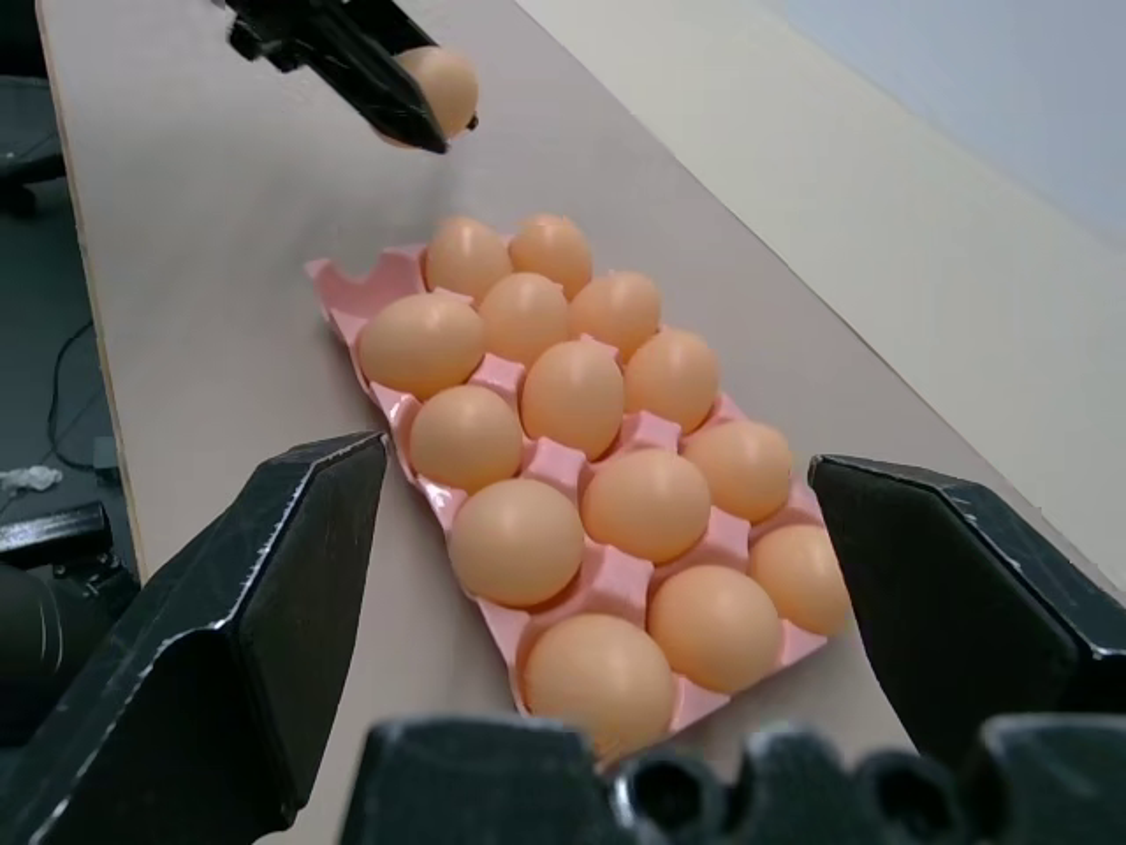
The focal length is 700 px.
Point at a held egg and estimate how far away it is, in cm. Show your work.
Location: (442, 85)
Edges: (426, 48), (470, 119)
Size in the image = √((470 - 426)² + (119 - 48)²) = 84 px
Actual size ≈ 3.7 cm
Depth = focal length · actual size / size in the image = 700 · 3.7 / 84 = 30.8 cm
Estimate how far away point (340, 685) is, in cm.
8.0
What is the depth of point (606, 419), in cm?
25.7
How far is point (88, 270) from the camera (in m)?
0.305
